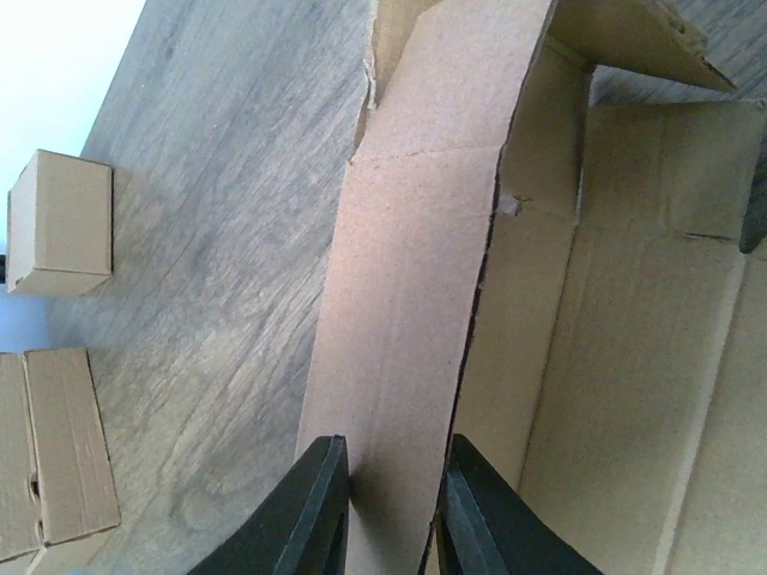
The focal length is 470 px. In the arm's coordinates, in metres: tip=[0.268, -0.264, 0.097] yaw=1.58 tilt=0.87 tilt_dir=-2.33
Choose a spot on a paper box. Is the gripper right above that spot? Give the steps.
Paper box: at (536, 260)
Spot straight below the gripper: (391, 462)
Gap right in the image ≈ 0.003 m
Gap up in the image ≈ 0.051 m
Image right, in the arm's axes = (cos(yaw), sin(yaw)) = (cos(1.58), sin(1.58)) = (-0.009, 1.000)
Image up, in the arm's axes = (-sin(yaw), cos(yaw)) = (-1.000, -0.009)
Move = gap right · image right + gap up · image up = 0.003 · (-0.009, 1.000) + 0.051 · (-1.000, -0.009) = (-0.051, 0.003) m
New position = tip + move = (0.268, -0.264) + (-0.051, 0.003) = (0.217, -0.261) m
Length of the move = √((-0.051)² + 0.003²) = 0.051 m
Lined up (within 0.02 m)? 0.051 ≥ 0.02, so no
